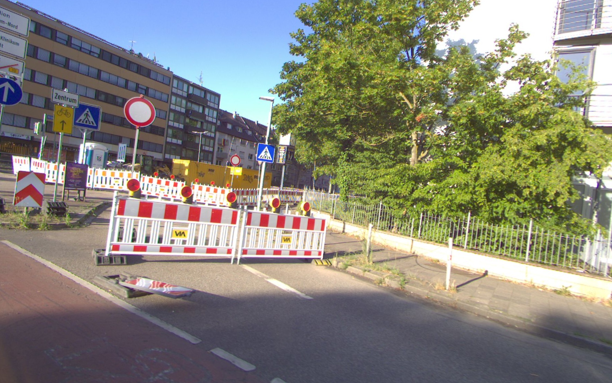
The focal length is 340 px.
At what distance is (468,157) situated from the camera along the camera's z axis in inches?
413

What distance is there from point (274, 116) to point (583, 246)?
45.5ft

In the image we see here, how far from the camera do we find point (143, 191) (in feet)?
70.1

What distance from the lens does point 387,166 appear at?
36.9ft

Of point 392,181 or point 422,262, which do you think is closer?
point 422,262

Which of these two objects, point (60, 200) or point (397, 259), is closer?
point (397, 259)

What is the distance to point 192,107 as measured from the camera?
64.8 meters

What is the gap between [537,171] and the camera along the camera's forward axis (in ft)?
26.3

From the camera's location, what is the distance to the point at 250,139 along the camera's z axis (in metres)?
80.2

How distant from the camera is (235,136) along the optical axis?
74667 mm

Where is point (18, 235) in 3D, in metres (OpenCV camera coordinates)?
(-5.52, 0.81, 6.65)

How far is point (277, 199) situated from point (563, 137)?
62.7 ft

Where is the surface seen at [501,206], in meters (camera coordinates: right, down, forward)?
(5.00, 0.38, 8.66)

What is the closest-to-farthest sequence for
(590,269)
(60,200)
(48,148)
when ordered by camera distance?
(590,269) < (60,200) < (48,148)

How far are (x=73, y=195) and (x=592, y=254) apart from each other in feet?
57.1

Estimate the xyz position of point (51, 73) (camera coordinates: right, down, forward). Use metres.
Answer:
(-32.61, -14.45, 44.48)

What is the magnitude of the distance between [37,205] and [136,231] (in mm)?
2109

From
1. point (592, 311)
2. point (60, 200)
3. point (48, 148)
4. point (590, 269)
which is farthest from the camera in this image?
point (48, 148)

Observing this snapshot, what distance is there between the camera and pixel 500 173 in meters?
7.96

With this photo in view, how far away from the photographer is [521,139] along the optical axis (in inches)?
365

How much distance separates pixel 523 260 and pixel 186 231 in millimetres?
8792

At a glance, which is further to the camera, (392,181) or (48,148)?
(48,148)

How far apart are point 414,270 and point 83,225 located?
7.92m
